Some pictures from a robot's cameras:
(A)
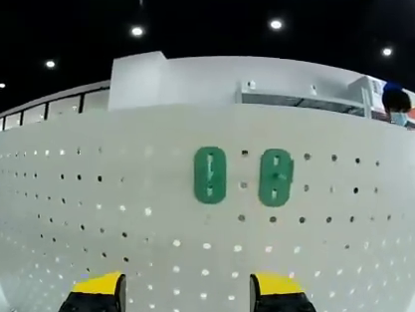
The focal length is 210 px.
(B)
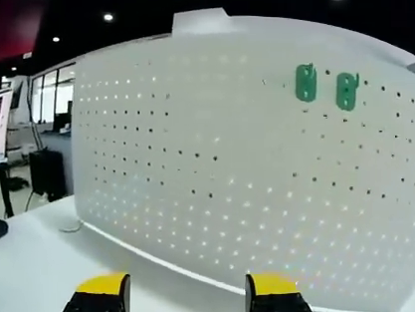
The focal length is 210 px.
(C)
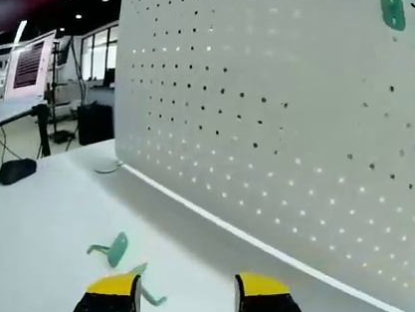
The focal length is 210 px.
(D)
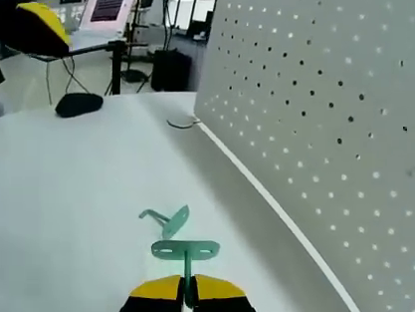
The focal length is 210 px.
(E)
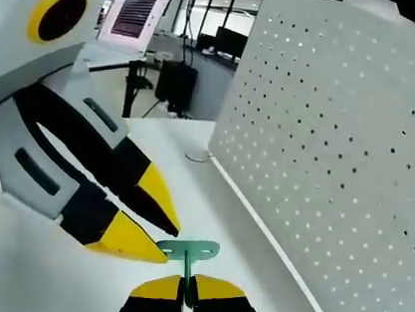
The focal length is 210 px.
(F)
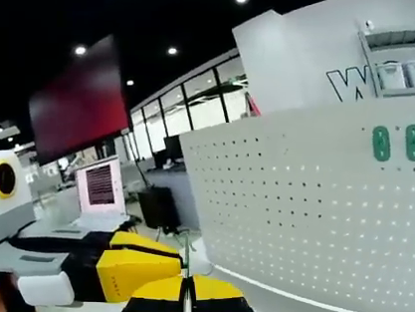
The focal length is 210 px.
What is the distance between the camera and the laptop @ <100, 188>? 30.9 in.
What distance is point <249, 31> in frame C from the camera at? 7.8 in.
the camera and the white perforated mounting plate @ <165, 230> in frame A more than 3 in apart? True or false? True.
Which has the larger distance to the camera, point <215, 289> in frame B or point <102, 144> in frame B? Point <102, 144> in frame B.
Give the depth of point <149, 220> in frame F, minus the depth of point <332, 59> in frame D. 99.4 in.
